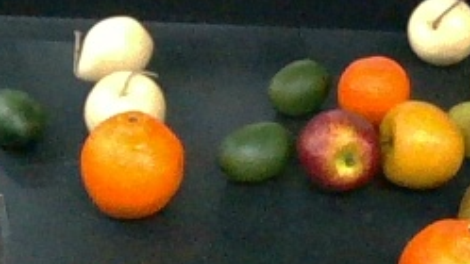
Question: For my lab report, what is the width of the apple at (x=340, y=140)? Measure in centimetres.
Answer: 8 cm

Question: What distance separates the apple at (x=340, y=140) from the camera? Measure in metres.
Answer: 0.72 m

